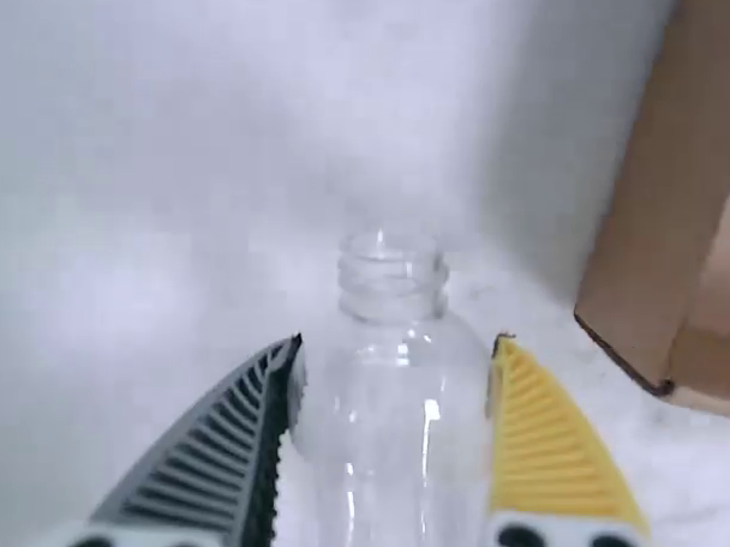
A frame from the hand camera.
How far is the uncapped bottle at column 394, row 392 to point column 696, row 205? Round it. 7 cm
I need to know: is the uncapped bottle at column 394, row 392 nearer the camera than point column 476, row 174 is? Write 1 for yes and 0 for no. 1
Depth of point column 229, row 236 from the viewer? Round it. 15 cm
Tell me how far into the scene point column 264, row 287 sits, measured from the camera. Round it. 15 cm
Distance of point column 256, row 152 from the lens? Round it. 14 cm
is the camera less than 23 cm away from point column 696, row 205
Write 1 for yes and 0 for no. 1
